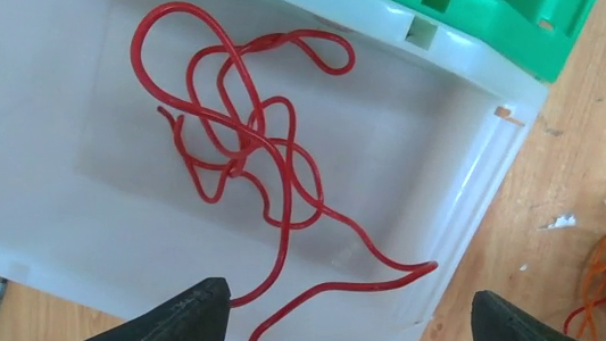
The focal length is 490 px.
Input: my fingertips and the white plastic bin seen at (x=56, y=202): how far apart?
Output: Around 0.116 metres, I'd say.
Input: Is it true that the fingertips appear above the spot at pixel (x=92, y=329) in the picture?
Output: Yes.
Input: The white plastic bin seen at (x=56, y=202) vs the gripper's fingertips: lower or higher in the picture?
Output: The white plastic bin seen at (x=56, y=202) is higher in the picture.
